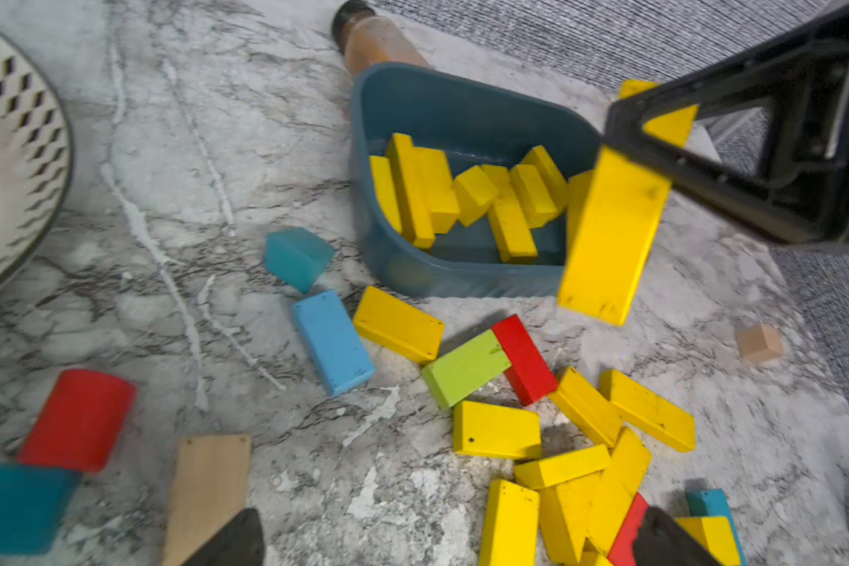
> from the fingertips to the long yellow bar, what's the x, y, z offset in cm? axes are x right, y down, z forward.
[7.6, -7.6, 8.5]
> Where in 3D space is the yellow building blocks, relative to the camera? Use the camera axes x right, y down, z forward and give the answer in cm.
[-1.7, -7.2, 29.3]
